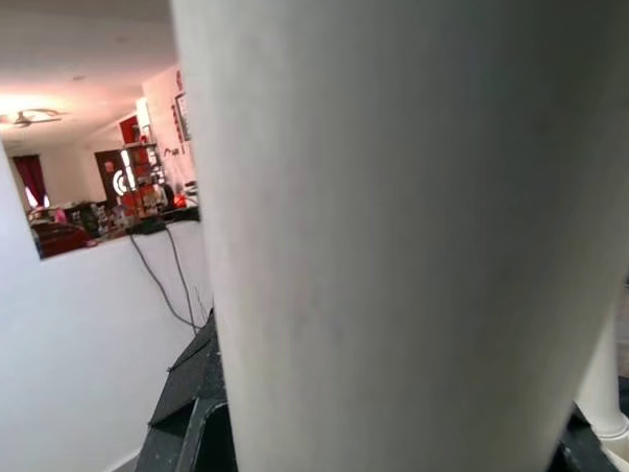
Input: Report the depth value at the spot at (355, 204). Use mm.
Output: 46 mm
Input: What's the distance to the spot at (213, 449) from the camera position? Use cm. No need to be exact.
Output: 6 cm
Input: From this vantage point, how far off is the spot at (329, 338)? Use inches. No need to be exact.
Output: 2 in
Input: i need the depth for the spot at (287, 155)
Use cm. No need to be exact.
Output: 5 cm
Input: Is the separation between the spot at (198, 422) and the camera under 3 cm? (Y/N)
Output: N
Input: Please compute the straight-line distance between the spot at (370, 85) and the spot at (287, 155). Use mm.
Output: 11 mm
